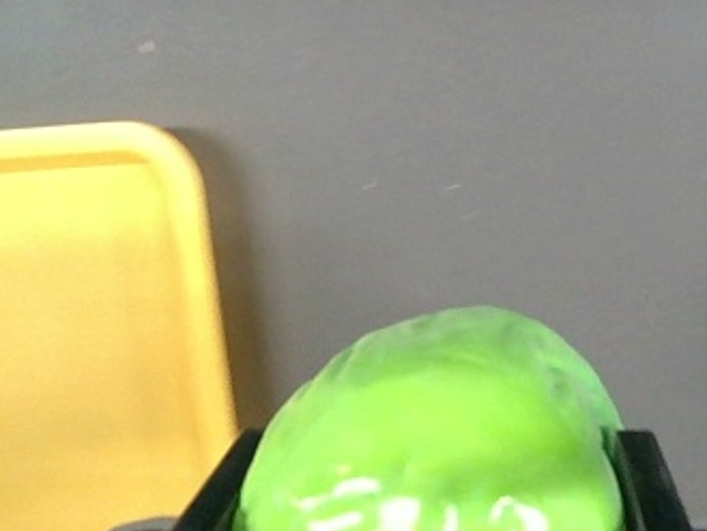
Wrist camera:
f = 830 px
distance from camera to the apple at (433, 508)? 0.115 m
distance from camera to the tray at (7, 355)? 0.490 m
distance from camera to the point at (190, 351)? 0.468 m
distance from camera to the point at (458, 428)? 0.122 m
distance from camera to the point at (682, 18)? 0.385 m
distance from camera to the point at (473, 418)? 0.123 m
